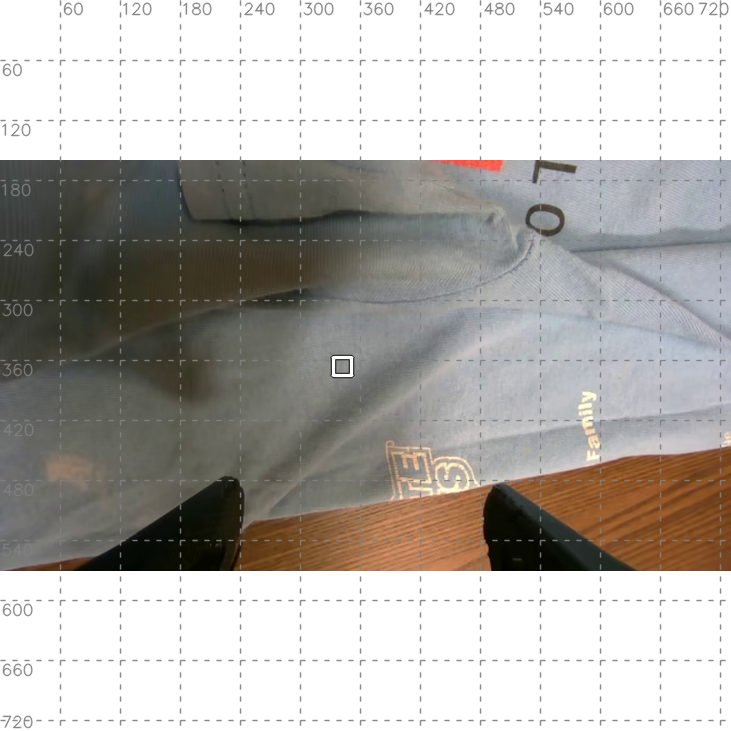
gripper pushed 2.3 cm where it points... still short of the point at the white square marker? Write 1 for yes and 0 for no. 1
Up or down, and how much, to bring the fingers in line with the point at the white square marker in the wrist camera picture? In the gripper's frame, the point at the white square marker sits relative to its pointing line, up or down, at 1.4 cm up.
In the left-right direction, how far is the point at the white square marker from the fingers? The lateral move that lines the hand up with the point at the white square marker is 0.8 cm left.
